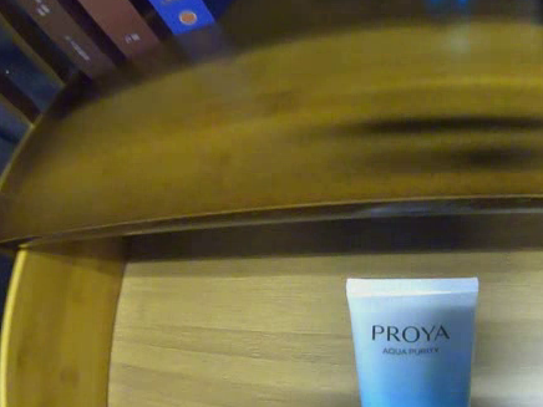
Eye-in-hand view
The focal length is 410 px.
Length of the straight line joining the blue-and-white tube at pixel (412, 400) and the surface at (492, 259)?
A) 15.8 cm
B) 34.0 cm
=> A
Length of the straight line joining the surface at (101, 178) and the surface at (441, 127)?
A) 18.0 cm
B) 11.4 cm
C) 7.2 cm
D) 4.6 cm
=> A
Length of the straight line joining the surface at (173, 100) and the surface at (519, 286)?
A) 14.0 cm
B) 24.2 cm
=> B
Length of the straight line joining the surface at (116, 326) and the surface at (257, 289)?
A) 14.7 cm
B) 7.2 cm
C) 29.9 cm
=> A
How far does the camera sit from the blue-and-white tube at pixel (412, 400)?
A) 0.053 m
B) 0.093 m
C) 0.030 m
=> B
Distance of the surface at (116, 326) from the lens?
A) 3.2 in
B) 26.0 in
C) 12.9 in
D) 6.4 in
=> C
